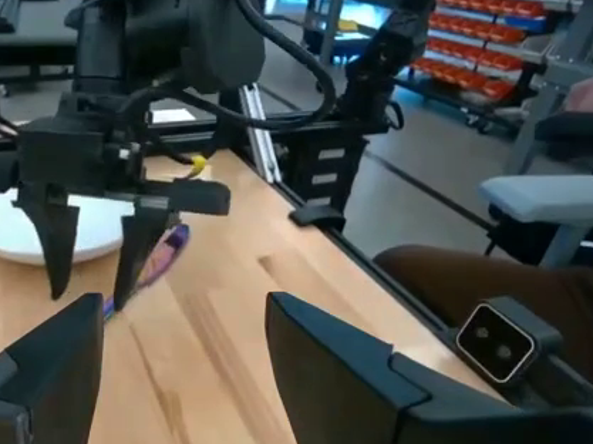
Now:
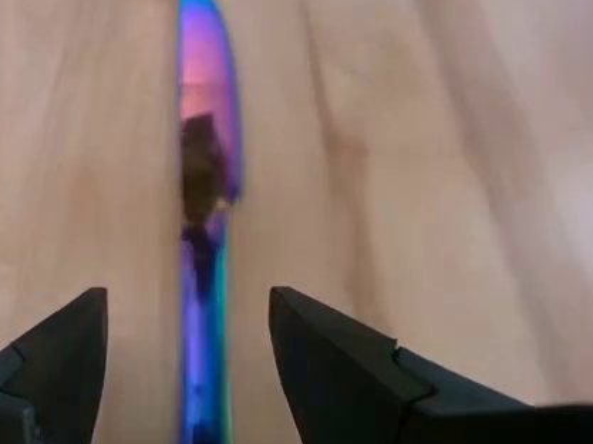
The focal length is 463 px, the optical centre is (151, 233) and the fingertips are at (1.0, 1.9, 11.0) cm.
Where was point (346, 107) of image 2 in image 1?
[164, 378]
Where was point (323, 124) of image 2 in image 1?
[155, 390]
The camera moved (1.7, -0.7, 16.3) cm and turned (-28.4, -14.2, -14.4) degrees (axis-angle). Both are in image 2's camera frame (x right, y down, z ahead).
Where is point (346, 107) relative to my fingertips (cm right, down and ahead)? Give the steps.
Same point in image 1: (164, 378)
Lens distortion: small
With the camera's turn undone = (164, 378) rotated by (28.4, 14.2, 14.4) degrees = (273, 159)
Parallax in x = 273 - 346 = -73 px
Pixels from centre = 273 - 151 = 122 px
Depth = (focal length * move right - pixels from centre * move ahead) / parallax = (463 * 1.7 - 122 * 16.3) / (-73) = (787.1 - 1988.6) / (-73) = -1201.5 / (-73) = 16.5 cm
Right of the camera = (x - centre x) * depth / focal length = (346 - 151) * 16.5 / 463 = 6.9 cm
Down from the camera = (y - centre y) * depth / focal length = (107 - 233) * 16.5 / 463 = -4.5 cm
Offset = (right, down, depth) - fingertips = (6.9, -4.5, 16.5) - (1.0, 1.9, 11.0) = (5.9, -6.4, 5.5) cm
Between the fingers? no
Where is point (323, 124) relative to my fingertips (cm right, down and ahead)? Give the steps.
Same point in image 1: (155, 390)
Lens distortion: small
With the camera's turn undone = (155, 390) rotated by (28.4, 14.2, 14.4) degrees = (261, 167)
Parallax in x = 261 - 323 = -62 px
Pixels from centre = 261 - 151 = 110 px
Depth = (focal length * move right - pixels from centre * move ahead) / parallax = (463 * 1.7 - 110 * 16.3) / (-62) = (787.1 - 1793) / (-62) = -1005.9 / (-62) = 16.2 cm
Right of the camera = (x - centre x) * depth / focal length = (323 - 151) * 16.2 / 463 = 6.0 cm
Down from the camera = (y - centre y) * depth / focal length = (124 - 233) * 16.2 / 463 = -3.8 cm
Offset = (right, down, depth) - fingertips = (6.0, -3.8, 16.2) - (1.0, 1.9, 11.0) = (5.0, -5.7, 5.2) cm
Between the fingers? no
